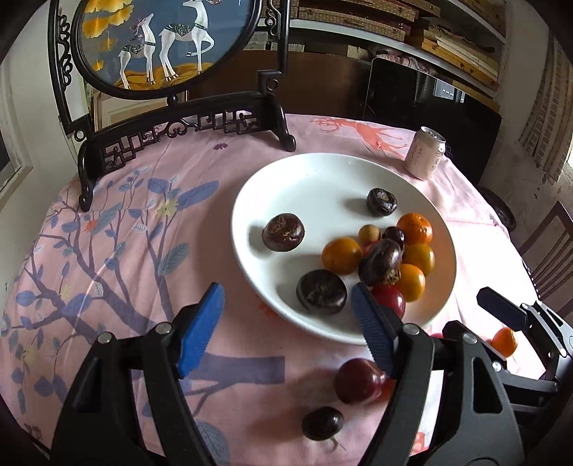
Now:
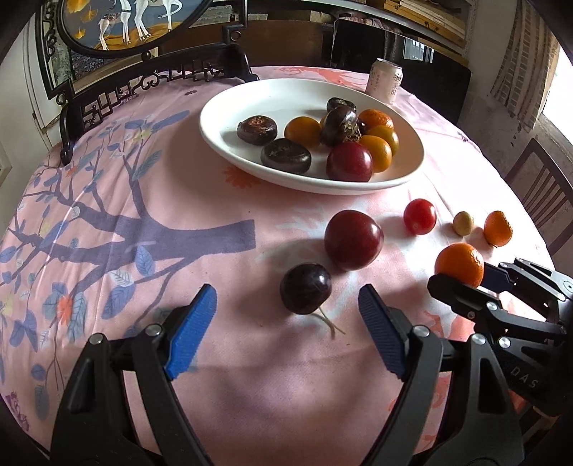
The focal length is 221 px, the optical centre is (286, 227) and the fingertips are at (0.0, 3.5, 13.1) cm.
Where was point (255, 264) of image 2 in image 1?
[282, 396]
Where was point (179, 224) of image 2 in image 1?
[212, 347]
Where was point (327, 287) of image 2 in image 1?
[340, 426]
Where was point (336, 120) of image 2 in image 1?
[380, 269]
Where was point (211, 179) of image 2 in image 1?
[244, 299]
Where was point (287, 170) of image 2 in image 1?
[321, 314]
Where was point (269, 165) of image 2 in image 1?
[304, 307]
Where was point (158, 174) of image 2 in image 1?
[186, 279]
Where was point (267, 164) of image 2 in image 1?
[302, 304]
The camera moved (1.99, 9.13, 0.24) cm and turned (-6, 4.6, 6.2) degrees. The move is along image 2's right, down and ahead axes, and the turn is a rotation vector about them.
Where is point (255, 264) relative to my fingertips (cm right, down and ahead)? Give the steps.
Same point in image 1: (282, 396)
Lens distortion: too large to triangulate
Estimated depth ≈ 14.3 cm
Right of the camera = (x - centre x) × depth / focal length = (255 - 286) × 14.3 / 221 = -2.0 cm
Down from the camera = (y - centre y) × depth / focal length = (264 - 227) × 14.3 / 221 = 2.4 cm
From the fingertips = (right, down, depth) - fingertips = (-2.0, 2.4, 14.3) - (0.0, 3.5, 13.1) = (-2.0, -1.1, 1.2) cm
Is that point where the fingertips would close? no
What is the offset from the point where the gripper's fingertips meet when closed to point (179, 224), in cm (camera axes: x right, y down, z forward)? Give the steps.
Same point in image 1: (212, 347)
Lens distortion: too large to triangulate
Estimated depth ≈ 15.7 cm
Right of the camera ≈ -8.3 cm
Down from the camera ≈ -0.3 cm
From the fingertips = (right, down, depth) - fingertips = (-8.3, -0.3, 15.7) - (0.0, 3.5, 13.1) = (-8.3, -3.8, 2.6) cm
Is that point where the fingertips would close? no
